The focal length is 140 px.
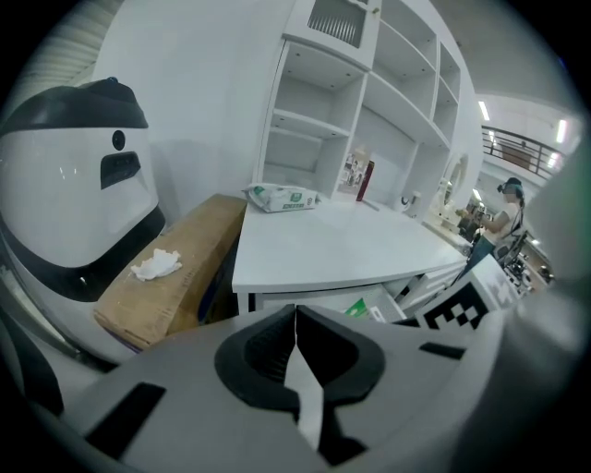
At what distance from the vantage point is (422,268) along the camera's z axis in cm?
24.1

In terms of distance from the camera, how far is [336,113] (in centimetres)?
46.3

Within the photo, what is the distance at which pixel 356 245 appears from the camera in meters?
0.266

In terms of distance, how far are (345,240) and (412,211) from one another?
2.875 ft

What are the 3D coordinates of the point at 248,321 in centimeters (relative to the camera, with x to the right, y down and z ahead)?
(-2.8, 5.2, 7.6)

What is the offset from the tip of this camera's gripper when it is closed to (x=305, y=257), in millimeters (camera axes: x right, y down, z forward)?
(6, -23, 91)

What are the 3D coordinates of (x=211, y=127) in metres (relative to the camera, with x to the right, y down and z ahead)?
(-0.381, -0.495, 0.479)

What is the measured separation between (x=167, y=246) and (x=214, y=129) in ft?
1.850

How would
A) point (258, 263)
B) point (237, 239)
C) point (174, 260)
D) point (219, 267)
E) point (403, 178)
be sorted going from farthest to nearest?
point (403, 178), point (237, 239), point (219, 267), point (174, 260), point (258, 263)

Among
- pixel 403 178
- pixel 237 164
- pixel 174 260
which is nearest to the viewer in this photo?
pixel 174 260

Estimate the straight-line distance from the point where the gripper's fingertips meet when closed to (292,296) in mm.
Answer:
178

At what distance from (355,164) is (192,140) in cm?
75.4

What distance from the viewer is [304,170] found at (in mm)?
666

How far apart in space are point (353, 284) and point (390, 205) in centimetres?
94.9

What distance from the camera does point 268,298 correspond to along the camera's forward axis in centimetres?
25.8

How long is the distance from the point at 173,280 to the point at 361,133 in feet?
3.142

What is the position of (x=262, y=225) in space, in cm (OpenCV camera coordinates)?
(-6.0, -1.9, 25.2)

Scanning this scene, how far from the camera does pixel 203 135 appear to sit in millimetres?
489

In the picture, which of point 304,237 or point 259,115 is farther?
point 259,115

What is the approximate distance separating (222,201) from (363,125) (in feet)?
2.676

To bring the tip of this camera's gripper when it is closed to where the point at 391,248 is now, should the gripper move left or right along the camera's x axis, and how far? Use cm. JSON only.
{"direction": "right", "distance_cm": 22.0}

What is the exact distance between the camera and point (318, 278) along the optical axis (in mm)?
169

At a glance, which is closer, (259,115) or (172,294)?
(172,294)

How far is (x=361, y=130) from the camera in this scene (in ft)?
1.998

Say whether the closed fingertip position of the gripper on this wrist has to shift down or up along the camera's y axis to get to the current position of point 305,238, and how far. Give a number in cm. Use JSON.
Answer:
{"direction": "up", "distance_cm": 4.9}

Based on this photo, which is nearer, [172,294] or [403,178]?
[172,294]

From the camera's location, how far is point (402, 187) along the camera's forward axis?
2.833ft
